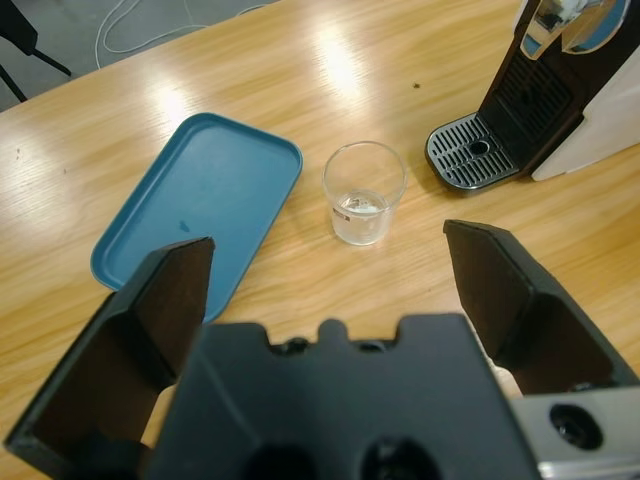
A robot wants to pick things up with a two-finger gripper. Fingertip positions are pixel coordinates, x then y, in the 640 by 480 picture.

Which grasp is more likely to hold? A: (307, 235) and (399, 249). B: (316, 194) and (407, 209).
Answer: B

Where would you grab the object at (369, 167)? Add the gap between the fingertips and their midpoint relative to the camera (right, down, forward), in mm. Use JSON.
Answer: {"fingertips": [[316, 187], [413, 193]], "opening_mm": 90, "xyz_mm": [35, -64, 276]}

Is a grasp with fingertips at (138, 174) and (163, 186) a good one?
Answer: Yes

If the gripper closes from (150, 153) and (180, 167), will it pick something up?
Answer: Yes

